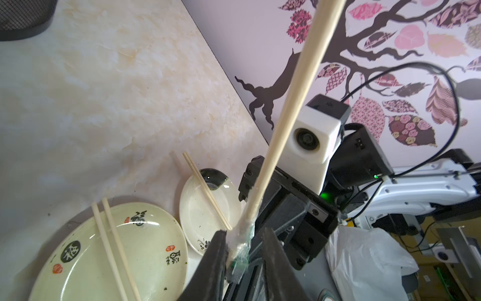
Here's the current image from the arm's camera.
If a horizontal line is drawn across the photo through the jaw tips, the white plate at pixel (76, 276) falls below it.
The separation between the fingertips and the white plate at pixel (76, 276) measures 204 mm.
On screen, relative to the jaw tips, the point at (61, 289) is lower.
